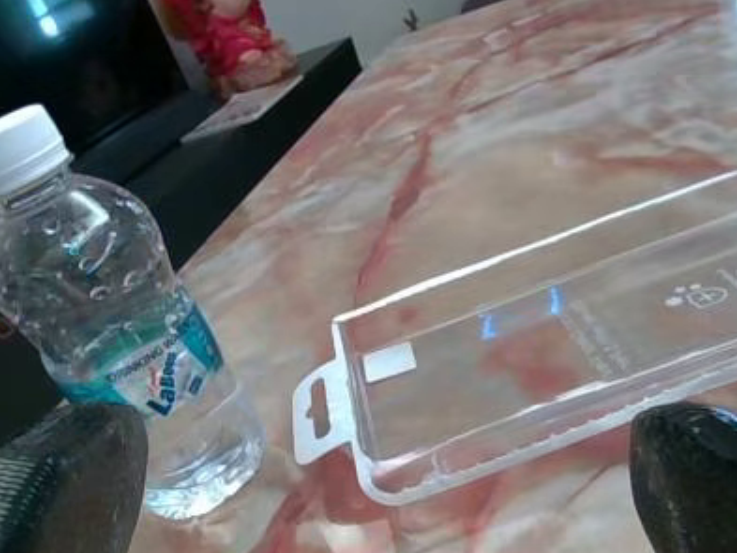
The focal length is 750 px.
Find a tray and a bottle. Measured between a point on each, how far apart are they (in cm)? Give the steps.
Tray: at (503, 360), depth ≈ 24.6 cm
Bottle: at (77, 270), depth ≈ 20.4 cm
Gap across the image ≈ 12.9 cm
Depth gap = 24.6 - 20.4 = 4.2 cm
Total distance = sqrt(gap across the image^2 + depth gap^2) = sqrt(12.9^2 + 4.2^2) = 13.6 cm
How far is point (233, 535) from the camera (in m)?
0.232
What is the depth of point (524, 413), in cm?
22.2
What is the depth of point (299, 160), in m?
0.545
